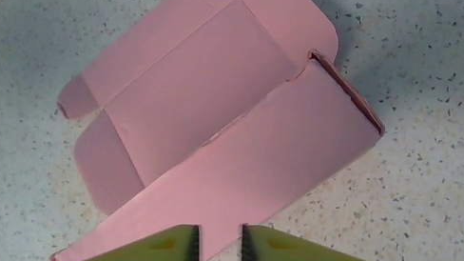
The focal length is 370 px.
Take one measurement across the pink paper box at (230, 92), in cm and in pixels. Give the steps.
Real span ≈ 21.9 cm
Opposite edges: (90, 190), (331, 24)
Span in pixels = √((331 - 90)² + (190 - 24)²) = 293 px
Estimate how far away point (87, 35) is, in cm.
32.8
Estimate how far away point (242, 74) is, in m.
0.268
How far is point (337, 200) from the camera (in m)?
0.228
